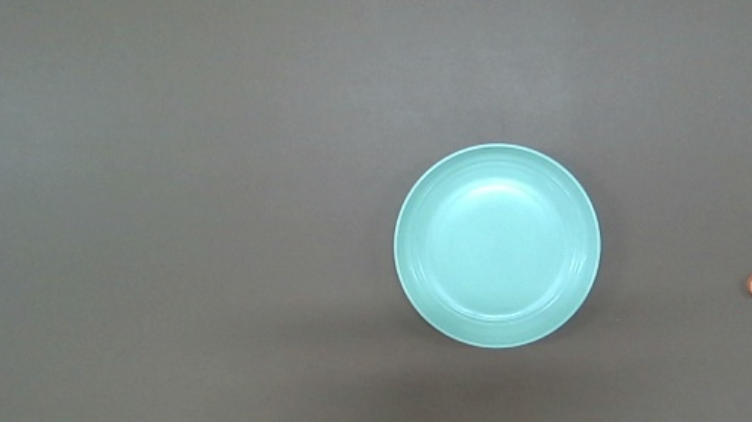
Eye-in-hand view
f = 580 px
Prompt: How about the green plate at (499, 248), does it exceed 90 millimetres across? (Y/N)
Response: Y

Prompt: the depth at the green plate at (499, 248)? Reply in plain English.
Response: The depth of the green plate at (499, 248) is 57.0 centimetres.

